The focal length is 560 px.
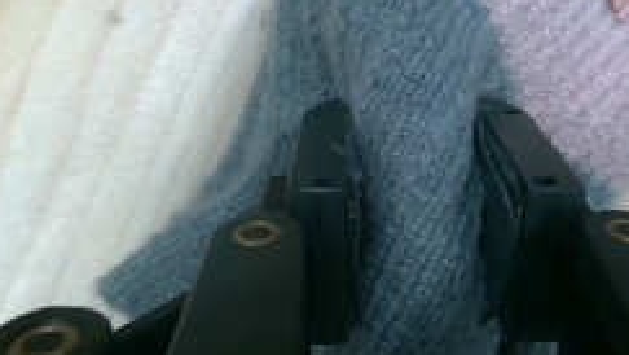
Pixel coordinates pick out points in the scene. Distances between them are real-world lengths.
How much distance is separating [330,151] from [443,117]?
0.021 metres

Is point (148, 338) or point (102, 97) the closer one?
point (148, 338)

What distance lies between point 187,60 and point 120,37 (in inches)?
0.74

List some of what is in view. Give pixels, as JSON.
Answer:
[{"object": "folded grey-and-pink knitted sock", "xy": [498, 40]}]

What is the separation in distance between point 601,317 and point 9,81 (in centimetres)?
14.8

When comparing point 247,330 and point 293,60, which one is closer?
point 247,330

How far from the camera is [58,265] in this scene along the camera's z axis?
14.7 centimetres

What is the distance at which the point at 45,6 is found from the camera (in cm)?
15.2

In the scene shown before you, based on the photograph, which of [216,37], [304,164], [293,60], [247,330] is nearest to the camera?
[247,330]

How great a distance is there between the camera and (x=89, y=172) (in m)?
0.148

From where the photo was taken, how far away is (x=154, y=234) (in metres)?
0.144

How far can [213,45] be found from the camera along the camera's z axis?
14.8 cm

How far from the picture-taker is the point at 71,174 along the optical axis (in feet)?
0.486

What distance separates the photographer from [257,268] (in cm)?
7.0

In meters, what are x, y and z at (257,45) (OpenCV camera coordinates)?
(-0.014, -0.034, 0.147)

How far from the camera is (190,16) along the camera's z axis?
0.490ft

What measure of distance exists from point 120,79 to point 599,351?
12.8 centimetres

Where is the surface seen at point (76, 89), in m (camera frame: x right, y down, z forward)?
(-0.060, -0.023, 0.150)
